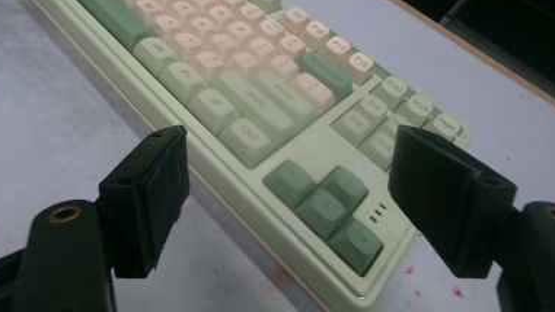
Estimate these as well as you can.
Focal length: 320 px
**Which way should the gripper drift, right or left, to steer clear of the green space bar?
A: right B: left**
A

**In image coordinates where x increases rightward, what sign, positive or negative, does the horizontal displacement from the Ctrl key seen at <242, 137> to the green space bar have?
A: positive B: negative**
B

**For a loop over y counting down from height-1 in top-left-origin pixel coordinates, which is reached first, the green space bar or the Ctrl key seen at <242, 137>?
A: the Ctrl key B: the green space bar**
A

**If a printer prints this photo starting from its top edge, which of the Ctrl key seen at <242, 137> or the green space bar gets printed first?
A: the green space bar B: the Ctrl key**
A

